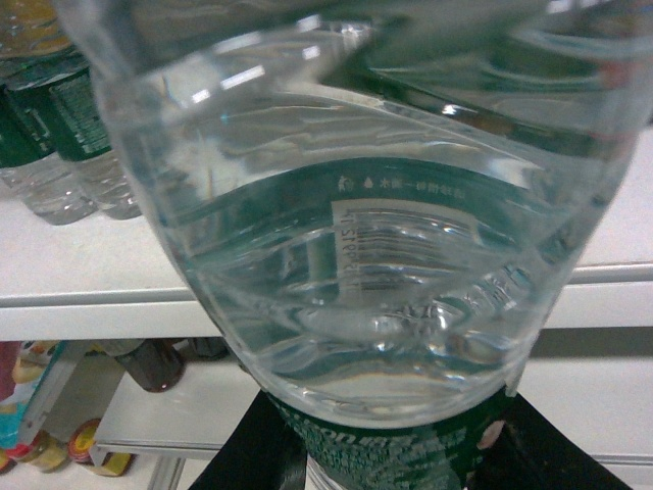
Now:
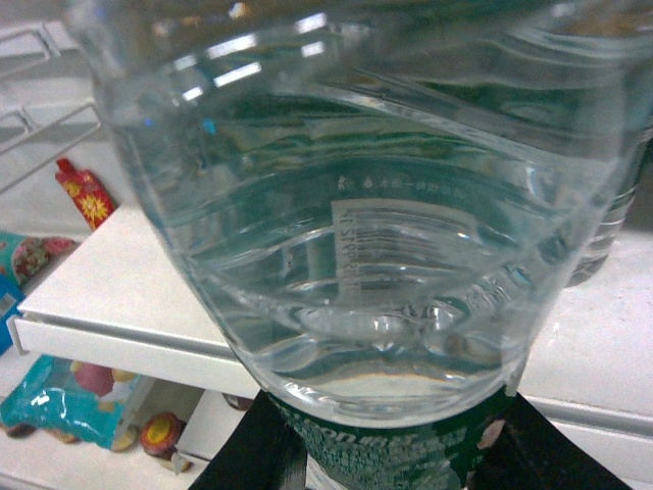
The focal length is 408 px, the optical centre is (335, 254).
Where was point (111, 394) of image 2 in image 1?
[13, 396]
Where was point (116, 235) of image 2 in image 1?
out of view
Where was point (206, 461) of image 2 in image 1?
[125, 445]
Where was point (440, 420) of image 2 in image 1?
on the gripper
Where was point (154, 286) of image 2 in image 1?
[13, 258]
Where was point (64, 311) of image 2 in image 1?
out of view
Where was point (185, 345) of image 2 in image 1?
[40, 299]
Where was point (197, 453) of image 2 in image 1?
[115, 439]
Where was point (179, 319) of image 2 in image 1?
[34, 278]
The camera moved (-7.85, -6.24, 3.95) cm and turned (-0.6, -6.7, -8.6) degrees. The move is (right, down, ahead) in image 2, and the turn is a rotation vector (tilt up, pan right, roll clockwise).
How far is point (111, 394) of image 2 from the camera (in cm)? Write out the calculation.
Match in image 1: (13, 396)
Lens distortion: small
Without the rotation = (13, 396) rotated by (0.6, 6.7, 8.6) degrees = (70, 338)
Shift in y = 338 - 394 = -56 px
Pixels from centre = 338 - 254 = 84 px
Depth = (focal length * move down - pixels from centre * move ahead) / shift = (408 * (-6.24) - 84 * 3.95) / (-56) = (-2545.92 - 331.8) / (-56) = -2877.72 / (-56) = 51.4 cm
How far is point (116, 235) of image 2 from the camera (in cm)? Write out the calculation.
Match in image 1: out of view, so can't triangulate
Depth by eye: about 37.8 cm
